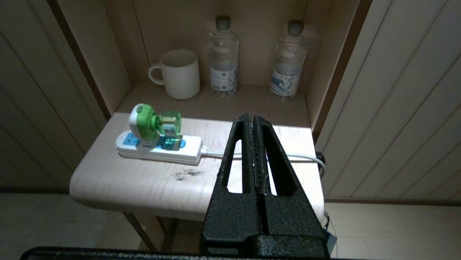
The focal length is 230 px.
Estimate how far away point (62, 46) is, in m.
0.65
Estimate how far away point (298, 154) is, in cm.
47.4
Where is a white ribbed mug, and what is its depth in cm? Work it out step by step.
Pixel: (178, 65)
Edge pixels: (171, 50), (175, 98)
Size in the image = √((175 − 171)² + (98 − 50)²) = 48 px
Actual size ≈ 12.2 cm
Distance = focal length × actual size ÷ size in the image = 230 × 12.2 ÷ 48 = 58.5 cm
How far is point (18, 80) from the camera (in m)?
0.75
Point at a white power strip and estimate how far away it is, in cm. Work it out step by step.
Pixel: (133, 148)
Edge pixels: (115, 142), (202, 151)
Size in the image = √((202 − 115)² + (151 − 142)²) = 87 px
Actual size ≈ 17.5 cm
Distance = focal length × actual size ÷ size in the image = 230 × 17.5 ÷ 87 = 46.3 cm
